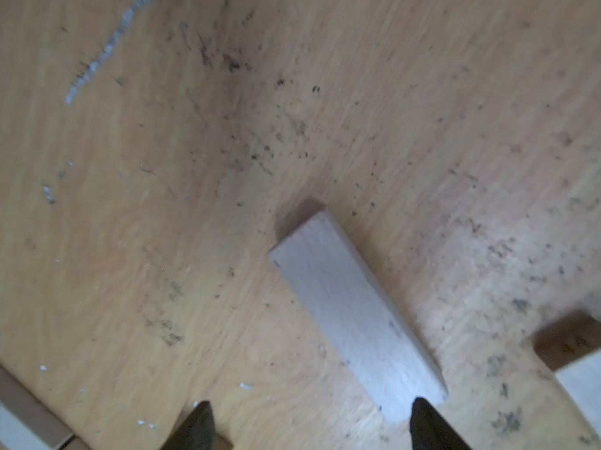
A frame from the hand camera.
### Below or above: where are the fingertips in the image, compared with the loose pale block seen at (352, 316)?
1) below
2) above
1

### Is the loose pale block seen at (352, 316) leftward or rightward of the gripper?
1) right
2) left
1

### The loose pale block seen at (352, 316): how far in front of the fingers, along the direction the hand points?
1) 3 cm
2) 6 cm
1

